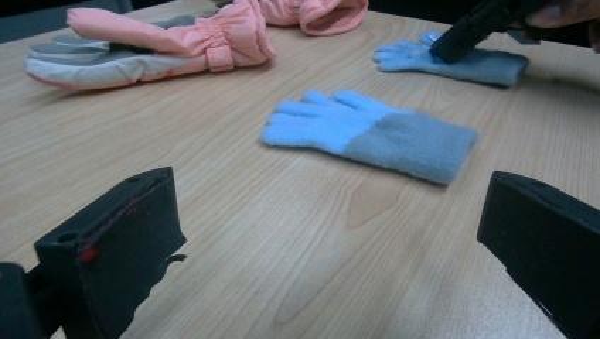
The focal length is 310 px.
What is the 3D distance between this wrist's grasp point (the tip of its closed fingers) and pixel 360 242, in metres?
0.050

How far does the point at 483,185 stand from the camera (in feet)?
0.585

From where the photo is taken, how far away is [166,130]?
0.223 metres

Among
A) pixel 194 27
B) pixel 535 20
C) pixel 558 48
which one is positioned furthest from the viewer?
pixel 558 48

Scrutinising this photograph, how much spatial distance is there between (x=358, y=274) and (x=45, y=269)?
0.112 meters

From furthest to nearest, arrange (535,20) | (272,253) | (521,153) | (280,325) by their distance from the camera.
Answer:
(535,20) > (521,153) > (272,253) > (280,325)

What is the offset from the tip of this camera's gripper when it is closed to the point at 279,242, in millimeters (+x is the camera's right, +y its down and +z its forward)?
(-20, 28, 36)

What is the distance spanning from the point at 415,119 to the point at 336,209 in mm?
91

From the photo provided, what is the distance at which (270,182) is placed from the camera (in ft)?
0.594

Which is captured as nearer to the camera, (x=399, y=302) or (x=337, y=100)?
(x=399, y=302)

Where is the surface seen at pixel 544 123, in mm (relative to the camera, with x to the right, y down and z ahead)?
(182, -35, 227)

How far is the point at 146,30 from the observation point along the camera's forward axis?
0.252m

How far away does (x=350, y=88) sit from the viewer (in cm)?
27.0

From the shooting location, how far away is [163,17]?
0.441 meters

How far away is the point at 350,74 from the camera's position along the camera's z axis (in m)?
0.293

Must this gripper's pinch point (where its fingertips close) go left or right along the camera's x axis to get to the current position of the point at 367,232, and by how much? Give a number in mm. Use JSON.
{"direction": "right", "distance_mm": 24}

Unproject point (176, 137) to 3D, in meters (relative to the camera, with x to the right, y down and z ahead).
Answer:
(-0.088, -0.023, 0.217)

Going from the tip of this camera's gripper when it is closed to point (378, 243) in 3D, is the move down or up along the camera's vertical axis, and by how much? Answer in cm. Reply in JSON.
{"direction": "down", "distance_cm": 2.8}

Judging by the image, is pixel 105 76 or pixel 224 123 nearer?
pixel 224 123

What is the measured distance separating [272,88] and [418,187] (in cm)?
15.5

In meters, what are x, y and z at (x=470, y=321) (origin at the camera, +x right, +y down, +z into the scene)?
(0.068, 0.060, 0.121)

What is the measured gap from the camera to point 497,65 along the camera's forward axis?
0.271m

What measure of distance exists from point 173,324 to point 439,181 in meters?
0.150

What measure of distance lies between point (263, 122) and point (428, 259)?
14.6cm

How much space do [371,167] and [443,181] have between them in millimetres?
42

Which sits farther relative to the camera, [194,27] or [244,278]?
[194,27]

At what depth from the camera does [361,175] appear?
0.185 meters
